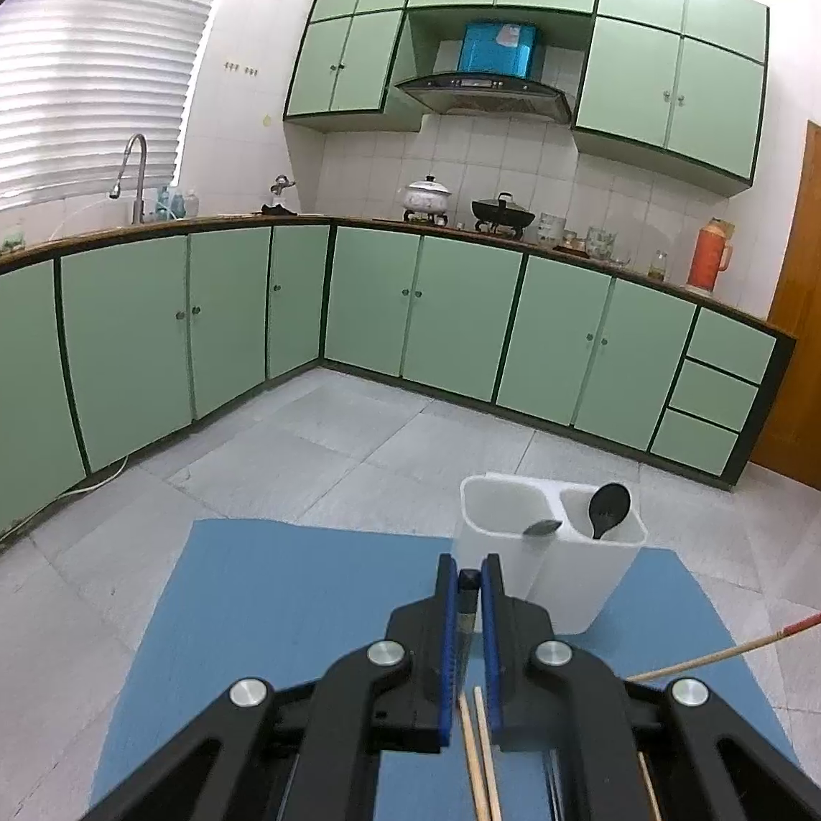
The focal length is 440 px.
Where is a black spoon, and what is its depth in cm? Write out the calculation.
Position in the image: (610, 505)
Opposite edges: (590, 520), (628, 491)
Apparent size = √((628 - 590)² + (520 - 491)²) = 48 px
True size ≈ 4.2 cm
Depth = focal length × true size / apparent size = 440 × 4.2 / 48 = 38.5 cm
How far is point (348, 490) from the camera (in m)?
1.356
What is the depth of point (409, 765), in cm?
25.5
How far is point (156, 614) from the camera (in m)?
0.303
